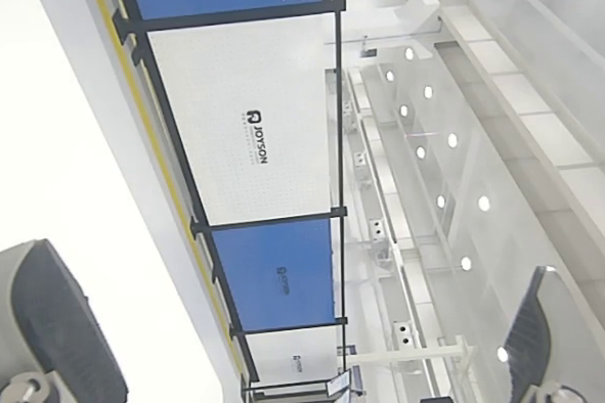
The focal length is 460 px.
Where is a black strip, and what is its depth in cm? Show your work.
Pixel: (322, 6)
Opposite edges: (127, 28), (345, 3)
Size in pixels = √((345 − 127)² + (28 − 3)²) = 219 px
True size ≈ 106.6 cm
Depth = focal length × true size / size in pixels = 460 × 106.6 / 219 = 223.9 cm
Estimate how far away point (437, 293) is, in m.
5.971
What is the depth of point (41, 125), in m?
0.388
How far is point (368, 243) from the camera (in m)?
5.970
